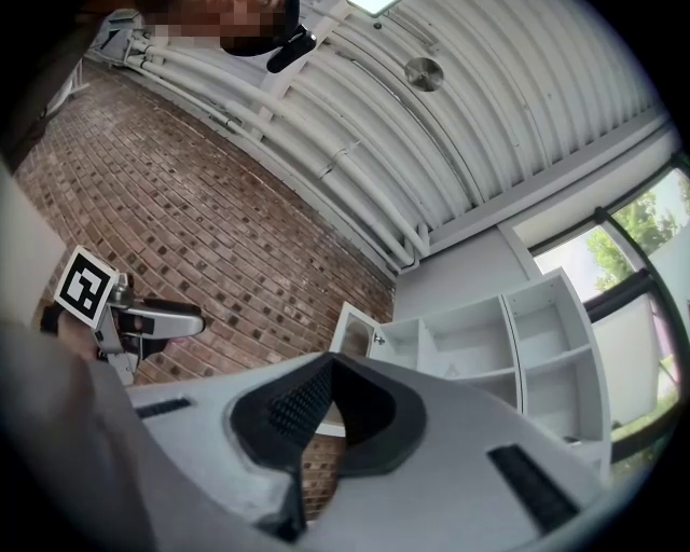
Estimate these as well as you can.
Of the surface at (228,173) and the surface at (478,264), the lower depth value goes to the surface at (228,173).
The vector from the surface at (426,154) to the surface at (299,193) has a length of one hundred one centimetres.
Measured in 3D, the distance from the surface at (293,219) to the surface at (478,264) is one hundred thirty-seven centimetres.
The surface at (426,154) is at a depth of ninety-eight centimetres.
